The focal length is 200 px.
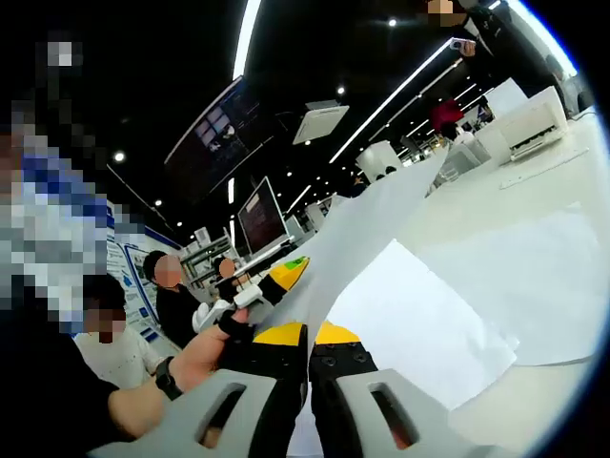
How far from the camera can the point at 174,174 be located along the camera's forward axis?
83.5 cm

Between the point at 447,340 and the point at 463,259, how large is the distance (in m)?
0.137

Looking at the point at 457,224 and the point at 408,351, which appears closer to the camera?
the point at 408,351

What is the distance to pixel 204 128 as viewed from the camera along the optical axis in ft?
2.391

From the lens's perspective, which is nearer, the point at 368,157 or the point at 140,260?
the point at 140,260

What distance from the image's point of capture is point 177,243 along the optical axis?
13.870 ft

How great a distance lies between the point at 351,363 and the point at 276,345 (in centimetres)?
3.5

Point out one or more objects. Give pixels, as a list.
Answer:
- white printer-like box (534, 119)
- white table (561, 382)

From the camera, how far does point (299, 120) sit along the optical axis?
9.976 feet

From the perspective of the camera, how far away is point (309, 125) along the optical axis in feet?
10.178

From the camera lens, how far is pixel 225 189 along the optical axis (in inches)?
158.97

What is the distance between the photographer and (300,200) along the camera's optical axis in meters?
5.588

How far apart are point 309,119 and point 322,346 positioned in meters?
3.421

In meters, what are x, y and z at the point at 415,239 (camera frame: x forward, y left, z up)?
(0.398, -0.243, -0.015)

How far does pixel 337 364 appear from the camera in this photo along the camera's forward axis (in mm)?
67

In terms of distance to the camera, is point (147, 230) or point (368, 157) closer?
point (147, 230)

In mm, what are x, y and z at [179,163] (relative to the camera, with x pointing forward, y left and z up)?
(810, 624, 339)

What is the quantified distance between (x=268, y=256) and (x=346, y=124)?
439.8 centimetres
